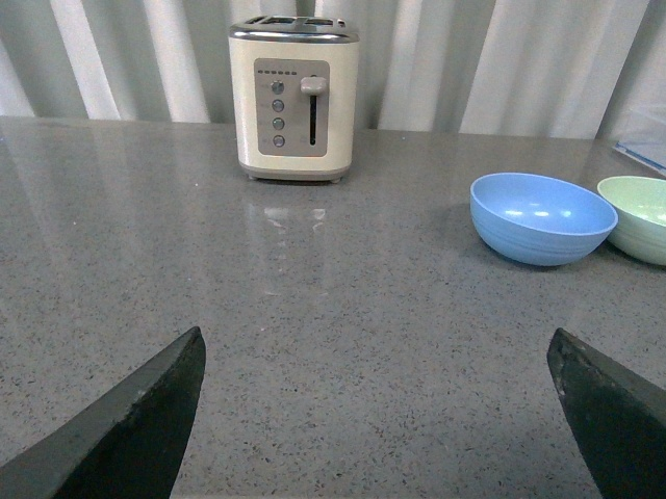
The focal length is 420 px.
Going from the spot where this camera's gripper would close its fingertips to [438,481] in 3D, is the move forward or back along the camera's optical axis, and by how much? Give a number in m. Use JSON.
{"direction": "forward", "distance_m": 0.118}

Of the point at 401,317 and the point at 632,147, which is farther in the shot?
the point at 632,147

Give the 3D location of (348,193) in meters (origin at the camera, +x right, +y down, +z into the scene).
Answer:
(0.020, -0.080, 0.537)

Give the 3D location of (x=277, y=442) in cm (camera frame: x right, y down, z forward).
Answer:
(-3.2, 10.7, 23.7)

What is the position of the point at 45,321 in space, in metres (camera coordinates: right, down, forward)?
(-0.220, 0.051, 0.315)

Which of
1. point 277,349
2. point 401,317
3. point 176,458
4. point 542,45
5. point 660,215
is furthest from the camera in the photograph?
point 542,45

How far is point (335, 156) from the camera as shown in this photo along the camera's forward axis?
51.9 centimetres

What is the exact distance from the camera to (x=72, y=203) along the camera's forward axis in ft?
1.612

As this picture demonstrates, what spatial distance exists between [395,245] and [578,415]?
1.126ft

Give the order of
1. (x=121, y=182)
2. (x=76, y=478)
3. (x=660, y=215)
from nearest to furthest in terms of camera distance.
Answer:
(x=76, y=478)
(x=660, y=215)
(x=121, y=182)

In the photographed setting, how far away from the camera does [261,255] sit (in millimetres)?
406

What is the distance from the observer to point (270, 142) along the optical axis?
1.655 feet

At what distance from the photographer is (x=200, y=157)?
0.633 meters

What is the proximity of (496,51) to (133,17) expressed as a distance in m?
0.622

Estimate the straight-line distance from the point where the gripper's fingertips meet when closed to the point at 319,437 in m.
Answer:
0.163

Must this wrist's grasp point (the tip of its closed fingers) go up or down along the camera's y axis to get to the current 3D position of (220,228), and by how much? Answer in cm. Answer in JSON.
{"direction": "up", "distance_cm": 5.1}

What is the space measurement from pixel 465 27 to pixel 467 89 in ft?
0.336

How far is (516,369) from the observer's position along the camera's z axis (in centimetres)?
29.0

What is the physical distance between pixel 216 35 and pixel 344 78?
36.5 centimetres

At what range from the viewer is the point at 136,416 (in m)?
0.071

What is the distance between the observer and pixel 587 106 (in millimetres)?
761

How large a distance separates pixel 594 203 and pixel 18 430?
49.6 cm

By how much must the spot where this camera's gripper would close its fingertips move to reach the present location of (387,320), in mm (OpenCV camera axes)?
(35, 30, 227)

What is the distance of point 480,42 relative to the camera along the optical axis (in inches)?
27.79

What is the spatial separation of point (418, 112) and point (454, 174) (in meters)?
0.210

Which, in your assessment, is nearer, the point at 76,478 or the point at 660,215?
the point at 76,478

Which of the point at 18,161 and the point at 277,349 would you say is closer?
the point at 277,349
